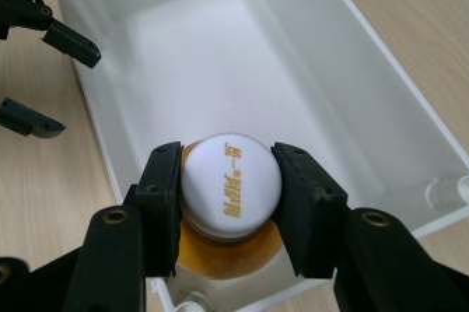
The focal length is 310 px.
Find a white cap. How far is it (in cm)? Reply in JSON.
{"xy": [231, 178], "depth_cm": 8.5}
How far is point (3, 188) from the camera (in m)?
0.265
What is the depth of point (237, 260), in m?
0.092
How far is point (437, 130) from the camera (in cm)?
18.4
